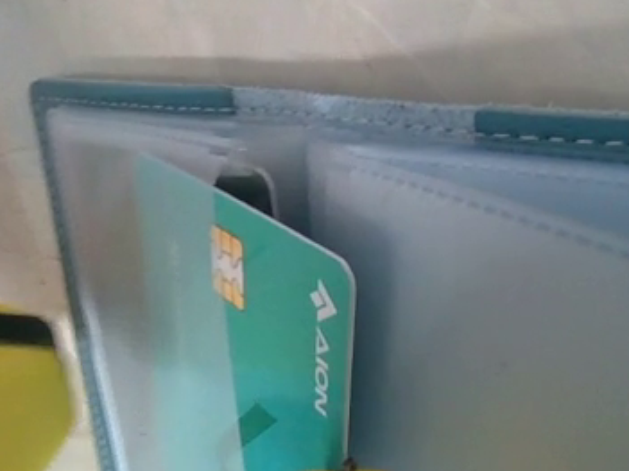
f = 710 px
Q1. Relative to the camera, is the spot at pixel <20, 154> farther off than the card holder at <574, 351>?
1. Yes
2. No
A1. 1

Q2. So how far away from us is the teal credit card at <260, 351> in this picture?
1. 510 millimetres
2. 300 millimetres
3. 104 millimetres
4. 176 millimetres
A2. 3

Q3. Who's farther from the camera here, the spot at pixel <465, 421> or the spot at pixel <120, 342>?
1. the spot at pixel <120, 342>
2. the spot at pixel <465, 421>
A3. 1

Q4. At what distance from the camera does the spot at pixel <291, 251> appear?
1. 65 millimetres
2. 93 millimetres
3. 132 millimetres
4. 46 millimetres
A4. 2

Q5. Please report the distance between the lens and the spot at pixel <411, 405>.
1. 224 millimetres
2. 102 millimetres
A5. 2

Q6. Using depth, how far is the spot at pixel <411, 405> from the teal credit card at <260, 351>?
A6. 23 millimetres

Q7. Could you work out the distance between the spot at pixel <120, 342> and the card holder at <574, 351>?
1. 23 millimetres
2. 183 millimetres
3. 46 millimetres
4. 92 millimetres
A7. 4

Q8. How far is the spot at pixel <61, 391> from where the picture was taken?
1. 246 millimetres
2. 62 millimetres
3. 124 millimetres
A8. 3

